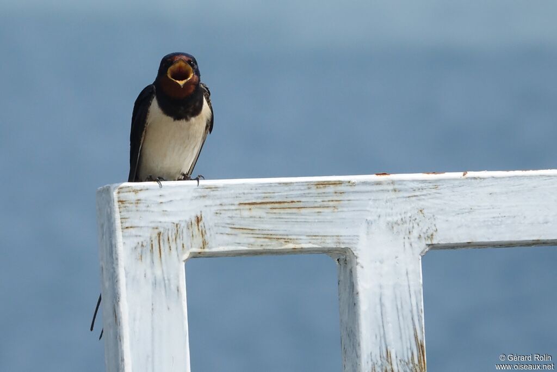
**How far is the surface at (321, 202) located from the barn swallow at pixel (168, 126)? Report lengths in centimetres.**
27 cm

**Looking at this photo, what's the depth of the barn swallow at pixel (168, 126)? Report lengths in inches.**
About 24 in from the camera.

